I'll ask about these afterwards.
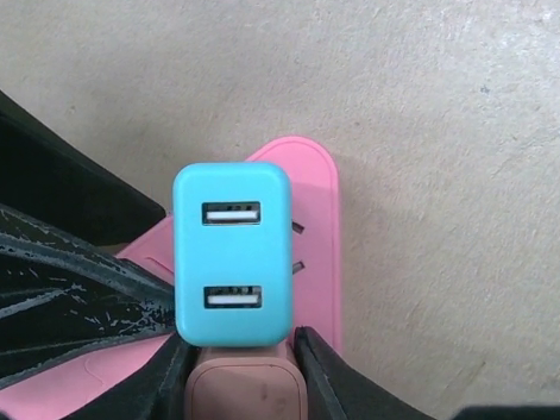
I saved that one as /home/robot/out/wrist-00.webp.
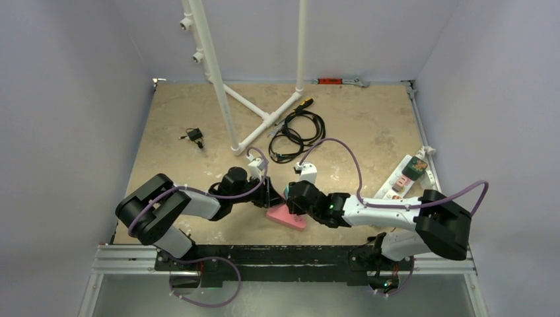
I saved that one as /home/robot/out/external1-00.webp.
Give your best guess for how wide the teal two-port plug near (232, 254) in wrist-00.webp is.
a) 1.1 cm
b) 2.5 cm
b)

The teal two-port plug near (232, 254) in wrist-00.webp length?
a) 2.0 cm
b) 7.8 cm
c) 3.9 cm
c)

